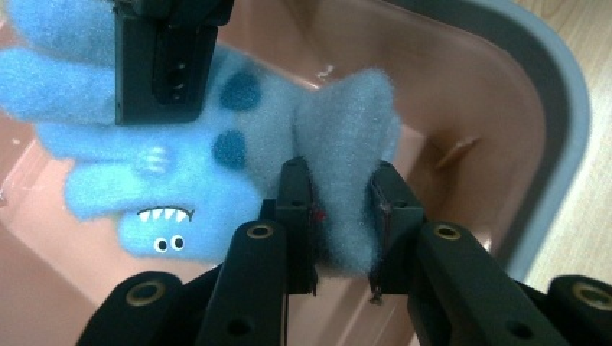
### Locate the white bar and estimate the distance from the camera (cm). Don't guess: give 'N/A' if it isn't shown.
N/A

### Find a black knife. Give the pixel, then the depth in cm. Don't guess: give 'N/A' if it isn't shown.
N/A

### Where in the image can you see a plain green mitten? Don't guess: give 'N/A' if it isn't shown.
N/A

